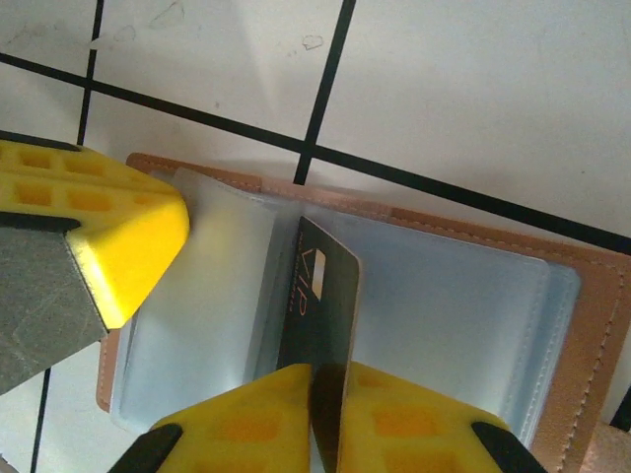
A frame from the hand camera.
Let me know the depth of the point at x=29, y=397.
roughly 0.190 metres

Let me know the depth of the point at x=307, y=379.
roughly 0.080 metres

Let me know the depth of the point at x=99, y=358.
roughly 0.166 metres

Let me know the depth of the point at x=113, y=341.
roughly 0.159 metres

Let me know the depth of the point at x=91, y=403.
roughly 0.171 metres

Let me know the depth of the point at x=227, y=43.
roughly 0.125 metres

